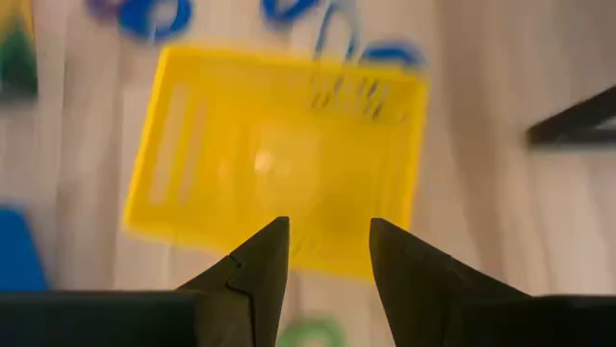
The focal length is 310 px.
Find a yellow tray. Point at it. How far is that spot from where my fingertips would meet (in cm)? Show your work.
Where the fingertips would meet: at (336, 228), depth ~ 10.9 cm
Yellow tray: at (279, 158), depth ~ 21.5 cm
Ahead = object depth - fingertip depth = 21.5 - 10.9 = 10.6 cm
Right of the fingertips ~ -2.9 cm
Down from the fingertips ~ -3.0 cm
Distance = sqrt(ahead**2 + right**2 + down**2) = sqrt(10.6**2 + (-2.9)**2 + (-3.0)**2) = 11.4 cm
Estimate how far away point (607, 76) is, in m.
0.210
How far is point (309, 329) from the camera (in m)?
0.211
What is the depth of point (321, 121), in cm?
21.8
